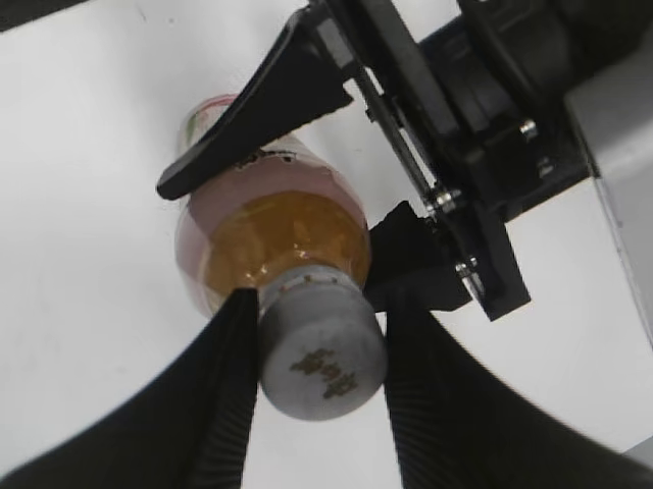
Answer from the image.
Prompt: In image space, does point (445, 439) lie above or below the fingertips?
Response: below

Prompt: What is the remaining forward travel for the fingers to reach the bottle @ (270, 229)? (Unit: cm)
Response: ~2.6 centimetres

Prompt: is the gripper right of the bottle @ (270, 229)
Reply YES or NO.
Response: YES

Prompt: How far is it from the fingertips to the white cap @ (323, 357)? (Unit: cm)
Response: ~1.5 centimetres

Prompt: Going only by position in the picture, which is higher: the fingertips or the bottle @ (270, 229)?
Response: the bottle @ (270, 229)

